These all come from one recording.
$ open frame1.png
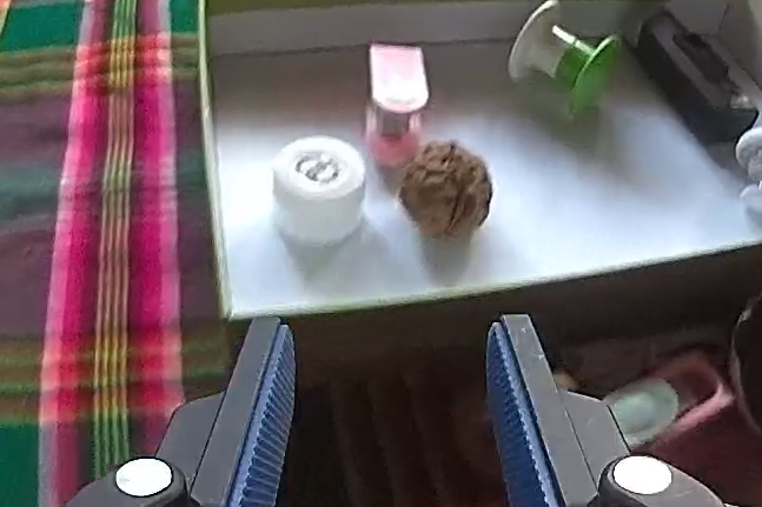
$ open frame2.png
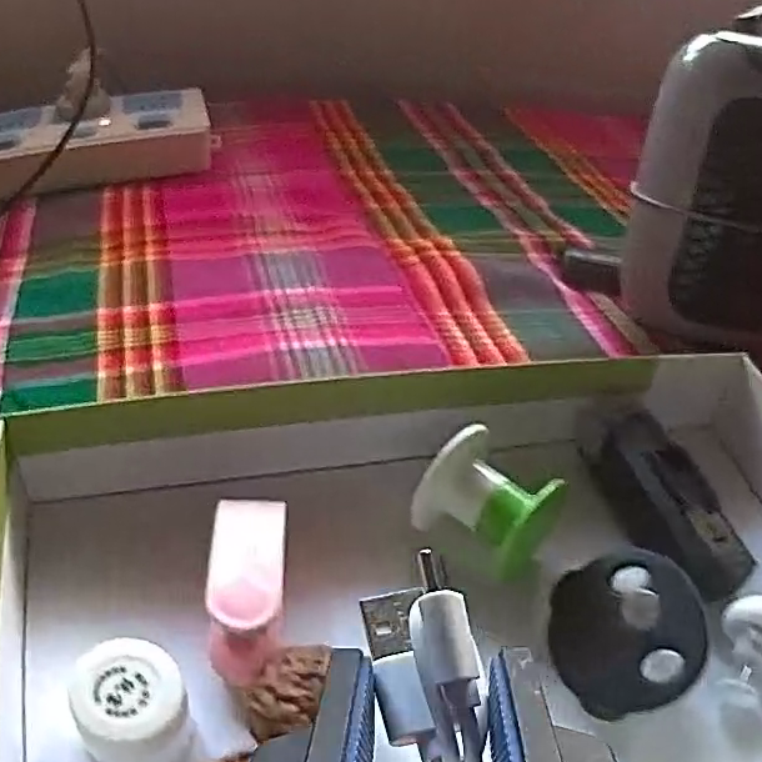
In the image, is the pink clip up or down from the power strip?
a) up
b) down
b) down
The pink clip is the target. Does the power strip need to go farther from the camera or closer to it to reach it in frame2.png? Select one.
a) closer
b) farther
a) closer
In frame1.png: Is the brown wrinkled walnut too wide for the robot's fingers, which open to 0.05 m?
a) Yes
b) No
b) No
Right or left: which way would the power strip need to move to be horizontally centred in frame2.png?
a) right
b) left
a) right
